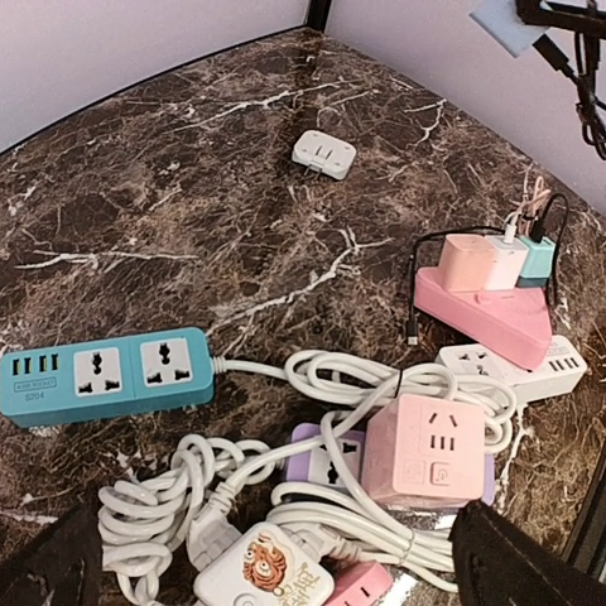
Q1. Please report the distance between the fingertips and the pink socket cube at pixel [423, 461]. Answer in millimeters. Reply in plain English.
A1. Around 154 millimetres, I'd say.

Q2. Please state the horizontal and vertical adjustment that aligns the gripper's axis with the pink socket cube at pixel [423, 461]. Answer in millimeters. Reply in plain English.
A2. To center the pink socket cube at pixel [423, 461] on the tool axis, the gripper moves 80 millimetres to the right and 81 millimetres down.

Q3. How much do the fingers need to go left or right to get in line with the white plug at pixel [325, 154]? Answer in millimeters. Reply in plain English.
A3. It's 52 millimetres to the right.

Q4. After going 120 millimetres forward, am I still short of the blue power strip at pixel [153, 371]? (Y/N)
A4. Y

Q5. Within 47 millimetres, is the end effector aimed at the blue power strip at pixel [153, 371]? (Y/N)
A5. N

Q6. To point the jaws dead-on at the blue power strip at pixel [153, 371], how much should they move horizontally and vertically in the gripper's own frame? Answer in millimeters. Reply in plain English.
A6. Shift 86 millimetres to the left and 72 millimetres down.

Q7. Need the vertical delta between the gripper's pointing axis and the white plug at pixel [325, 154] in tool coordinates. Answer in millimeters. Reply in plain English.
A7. Jog 53 millimetres up.

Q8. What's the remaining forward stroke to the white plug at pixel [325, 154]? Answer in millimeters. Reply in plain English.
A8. Something like 423 millimetres.

